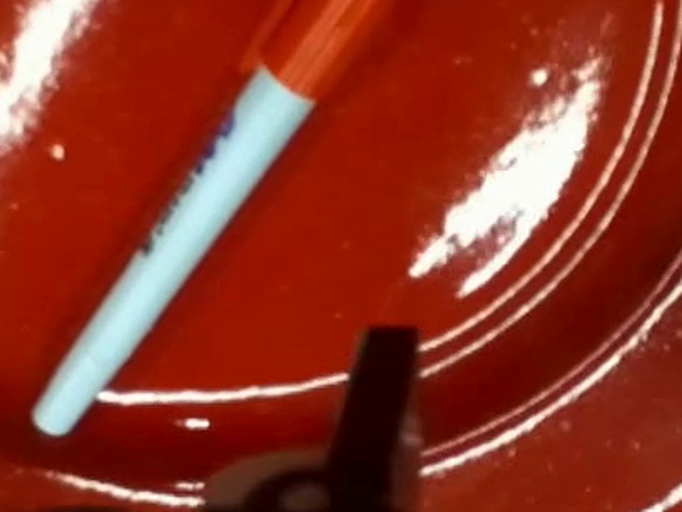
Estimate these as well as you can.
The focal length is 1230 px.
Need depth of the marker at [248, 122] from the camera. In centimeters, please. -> 19.8 centimeters
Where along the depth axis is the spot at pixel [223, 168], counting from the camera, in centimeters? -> 20.3 centimeters
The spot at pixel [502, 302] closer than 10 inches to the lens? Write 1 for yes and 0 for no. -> 1
